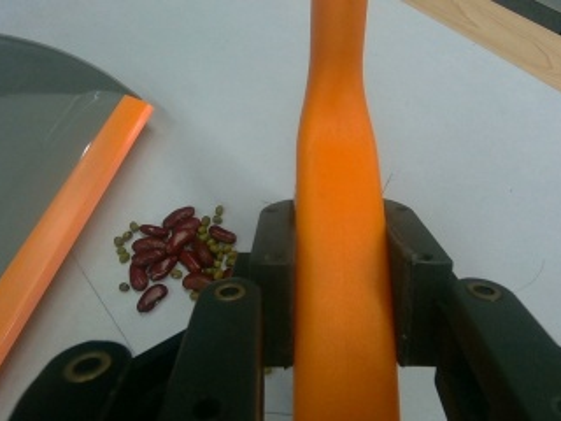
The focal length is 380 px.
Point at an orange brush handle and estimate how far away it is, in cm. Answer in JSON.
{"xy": [344, 339], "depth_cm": 7.8}
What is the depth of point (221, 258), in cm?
18.3
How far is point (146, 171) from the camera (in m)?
0.21
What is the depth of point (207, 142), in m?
0.22
